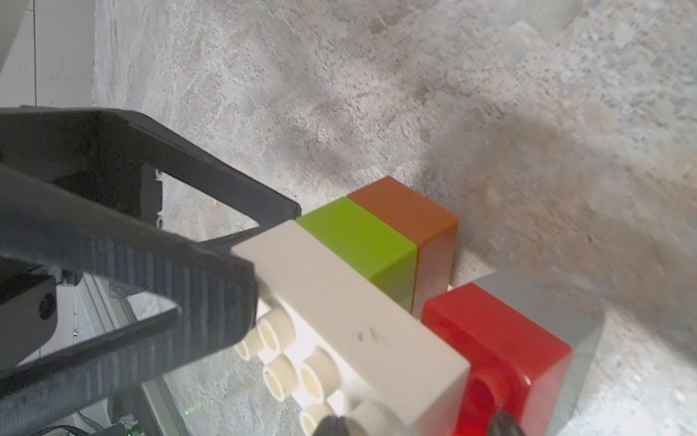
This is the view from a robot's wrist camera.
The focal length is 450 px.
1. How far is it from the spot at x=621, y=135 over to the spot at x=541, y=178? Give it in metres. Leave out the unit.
0.025
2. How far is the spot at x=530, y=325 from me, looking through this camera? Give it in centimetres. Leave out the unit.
11.0
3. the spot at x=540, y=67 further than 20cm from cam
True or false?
false
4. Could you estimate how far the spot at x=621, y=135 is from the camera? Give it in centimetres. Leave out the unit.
10.5
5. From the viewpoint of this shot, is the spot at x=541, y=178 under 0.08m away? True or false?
false
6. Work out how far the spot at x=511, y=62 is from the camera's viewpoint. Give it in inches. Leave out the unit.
5.0
